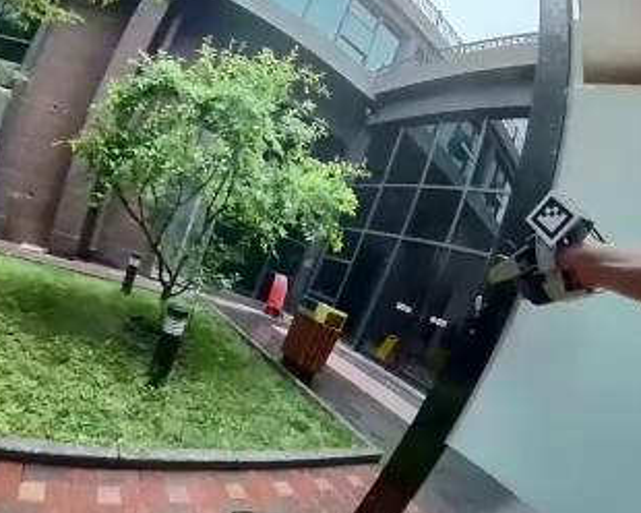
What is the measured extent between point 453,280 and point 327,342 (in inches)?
124.47

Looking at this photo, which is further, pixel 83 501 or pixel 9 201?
pixel 9 201

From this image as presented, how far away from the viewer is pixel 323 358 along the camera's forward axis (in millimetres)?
3118

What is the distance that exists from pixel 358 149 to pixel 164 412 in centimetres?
708.2

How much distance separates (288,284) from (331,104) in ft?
13.350

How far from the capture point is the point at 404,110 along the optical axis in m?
6.729

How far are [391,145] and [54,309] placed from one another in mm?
6855

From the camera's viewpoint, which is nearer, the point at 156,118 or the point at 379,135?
the point at 156,118

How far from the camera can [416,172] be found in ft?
21.354

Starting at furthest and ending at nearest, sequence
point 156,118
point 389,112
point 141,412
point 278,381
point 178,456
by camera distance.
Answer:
point 389,112, point 278,381, point 156,118, point 141,412, point 178,456

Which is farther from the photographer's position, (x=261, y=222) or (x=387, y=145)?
(x=387, y=145)

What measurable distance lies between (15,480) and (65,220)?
16.298 ft

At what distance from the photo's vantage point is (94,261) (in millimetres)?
4500

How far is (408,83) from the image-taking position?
647.5 cm

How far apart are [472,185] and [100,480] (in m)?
6.348

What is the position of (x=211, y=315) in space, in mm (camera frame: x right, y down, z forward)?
(-1496, 789, 4138)

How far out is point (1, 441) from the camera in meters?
0.589

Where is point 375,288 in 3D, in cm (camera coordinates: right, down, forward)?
(107.6, 60.1, 632.5)

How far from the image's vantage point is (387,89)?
6811 millimetres

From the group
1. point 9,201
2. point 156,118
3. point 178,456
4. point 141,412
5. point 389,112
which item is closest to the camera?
point 178,456

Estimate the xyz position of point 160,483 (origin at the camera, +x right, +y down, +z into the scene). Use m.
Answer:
(-0.603, 0.890, 0.900)

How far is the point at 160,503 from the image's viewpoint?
0.795 meters

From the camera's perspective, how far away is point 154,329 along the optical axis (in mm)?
2566
